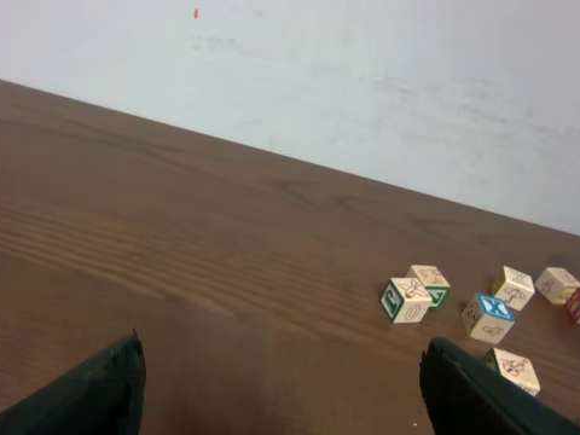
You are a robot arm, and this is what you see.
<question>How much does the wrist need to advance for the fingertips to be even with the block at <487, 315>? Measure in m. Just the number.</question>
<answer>0.206</answer>
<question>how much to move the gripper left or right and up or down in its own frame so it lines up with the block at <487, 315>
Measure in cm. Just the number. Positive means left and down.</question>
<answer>-18.2, 16.1</answer>
